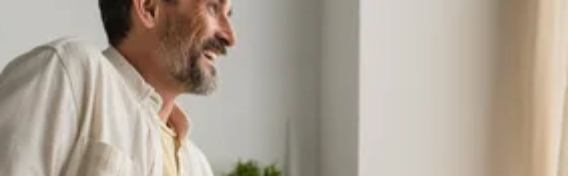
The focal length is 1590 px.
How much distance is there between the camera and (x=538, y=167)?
3559 millimetres

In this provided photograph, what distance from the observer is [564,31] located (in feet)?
11.7

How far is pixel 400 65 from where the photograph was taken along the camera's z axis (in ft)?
12.0

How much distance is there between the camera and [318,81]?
12.9 ft

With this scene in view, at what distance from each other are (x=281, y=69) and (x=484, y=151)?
56 cm

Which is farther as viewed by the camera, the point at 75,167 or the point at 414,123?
the point at 414,123

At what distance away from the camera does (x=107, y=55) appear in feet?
7.32

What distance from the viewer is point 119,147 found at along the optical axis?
201 centimetres

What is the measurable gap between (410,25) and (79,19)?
763 millimetres

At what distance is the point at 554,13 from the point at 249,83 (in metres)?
0.76

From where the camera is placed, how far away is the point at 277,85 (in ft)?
12.8

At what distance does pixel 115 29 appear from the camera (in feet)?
7.41

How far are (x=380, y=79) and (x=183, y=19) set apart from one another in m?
1.45

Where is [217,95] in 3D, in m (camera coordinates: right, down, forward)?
(-0.16, 0.02, 3.81)

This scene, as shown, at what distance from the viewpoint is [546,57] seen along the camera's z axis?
3613mm

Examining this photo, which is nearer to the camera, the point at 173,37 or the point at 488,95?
the point at 173,37

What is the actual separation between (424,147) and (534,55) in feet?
1.08

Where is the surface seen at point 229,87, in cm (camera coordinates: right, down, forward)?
(-13, 0, 383)

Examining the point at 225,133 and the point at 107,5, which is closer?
the point at 107,5

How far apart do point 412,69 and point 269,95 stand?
0.40 m

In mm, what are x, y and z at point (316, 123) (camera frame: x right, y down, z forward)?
(79, 86, 3903)
